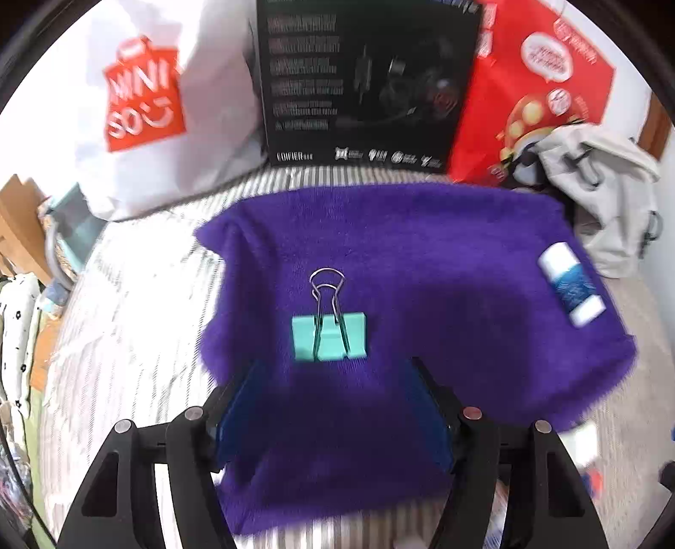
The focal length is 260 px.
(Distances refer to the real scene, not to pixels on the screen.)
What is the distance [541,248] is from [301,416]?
0.280 meters

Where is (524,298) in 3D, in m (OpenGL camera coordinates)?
(0.159, -0.017, -0.180)

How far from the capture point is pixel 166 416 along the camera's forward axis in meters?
0.125

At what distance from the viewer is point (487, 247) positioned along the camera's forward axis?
0.213 metres

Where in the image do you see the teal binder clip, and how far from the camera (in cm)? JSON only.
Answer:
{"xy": [329, 337], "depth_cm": 14.7}

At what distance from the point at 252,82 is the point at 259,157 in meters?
0.089

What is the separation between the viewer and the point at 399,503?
0.327 ft

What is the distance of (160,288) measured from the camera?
184mm

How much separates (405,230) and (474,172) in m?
0.145

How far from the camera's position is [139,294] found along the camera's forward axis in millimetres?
180

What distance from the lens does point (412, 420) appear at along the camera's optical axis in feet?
0.422

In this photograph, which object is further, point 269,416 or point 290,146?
point 290,146

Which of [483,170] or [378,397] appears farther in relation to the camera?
[483,170]

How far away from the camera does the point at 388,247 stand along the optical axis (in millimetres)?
205

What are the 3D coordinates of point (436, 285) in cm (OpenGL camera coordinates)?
(7.3, -0.7, -18.5)

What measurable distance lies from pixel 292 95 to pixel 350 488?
314mm

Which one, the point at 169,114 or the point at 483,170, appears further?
the point at 483,170

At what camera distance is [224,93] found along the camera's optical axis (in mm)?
175
